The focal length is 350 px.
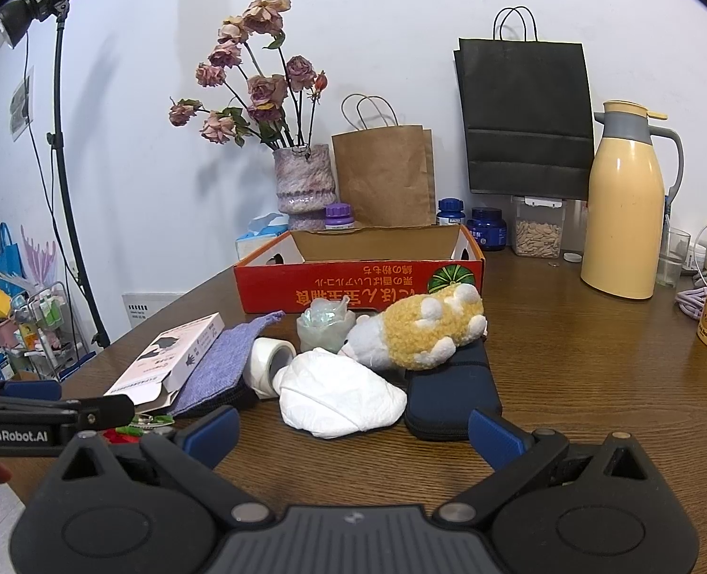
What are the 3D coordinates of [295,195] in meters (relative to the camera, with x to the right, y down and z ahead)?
(-0.122, -0.196, 0.721)

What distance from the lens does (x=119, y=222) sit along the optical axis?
1078 mm

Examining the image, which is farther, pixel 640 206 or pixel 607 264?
pixel 607 264

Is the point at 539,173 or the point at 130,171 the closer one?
the point at 539,173

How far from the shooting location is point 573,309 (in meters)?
0.416

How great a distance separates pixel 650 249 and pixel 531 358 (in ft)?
1.028

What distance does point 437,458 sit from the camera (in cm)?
21.6

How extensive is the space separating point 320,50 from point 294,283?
0.617 m

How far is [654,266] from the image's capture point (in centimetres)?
40.3

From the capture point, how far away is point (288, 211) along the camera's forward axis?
2.435 ft

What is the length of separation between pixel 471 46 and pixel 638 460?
71.8cm

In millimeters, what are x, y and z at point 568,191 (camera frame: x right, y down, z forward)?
(402, -191, 559)

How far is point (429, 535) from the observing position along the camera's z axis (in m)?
0.045

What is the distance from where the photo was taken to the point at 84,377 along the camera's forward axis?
13.67 inches

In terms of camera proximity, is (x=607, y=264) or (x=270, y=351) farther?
(x=607, y=264)

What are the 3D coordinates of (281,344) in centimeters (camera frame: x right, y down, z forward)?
(-6.2, 4.9, 29.6)

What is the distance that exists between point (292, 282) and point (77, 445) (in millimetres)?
391

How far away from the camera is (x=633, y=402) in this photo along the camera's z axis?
0.229 m

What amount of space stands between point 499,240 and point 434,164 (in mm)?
212

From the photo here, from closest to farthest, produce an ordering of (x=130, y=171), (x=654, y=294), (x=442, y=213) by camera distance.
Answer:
(x=654, y=294) < (x=442, y=213) < (x=130, y=171)

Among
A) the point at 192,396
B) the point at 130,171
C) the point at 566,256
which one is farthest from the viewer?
the point at 130,171

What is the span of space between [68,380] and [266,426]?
1.053 ft

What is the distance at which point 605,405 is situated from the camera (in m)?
0.236
